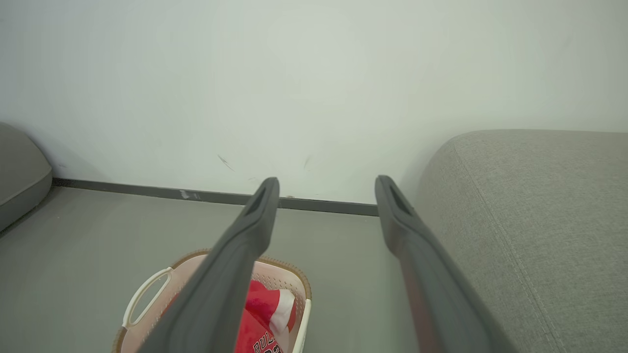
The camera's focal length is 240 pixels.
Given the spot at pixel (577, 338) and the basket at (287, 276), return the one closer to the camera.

The spot at pixel (577, 338) is in front.

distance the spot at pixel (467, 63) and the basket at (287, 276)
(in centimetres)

About 50.6 cm.

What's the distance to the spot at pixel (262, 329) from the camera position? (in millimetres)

About 387 mm.

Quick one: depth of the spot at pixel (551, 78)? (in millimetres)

About 411 mm.

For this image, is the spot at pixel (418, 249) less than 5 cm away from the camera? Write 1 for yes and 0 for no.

0

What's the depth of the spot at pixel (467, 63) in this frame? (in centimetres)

Looks like 42.9 cm.

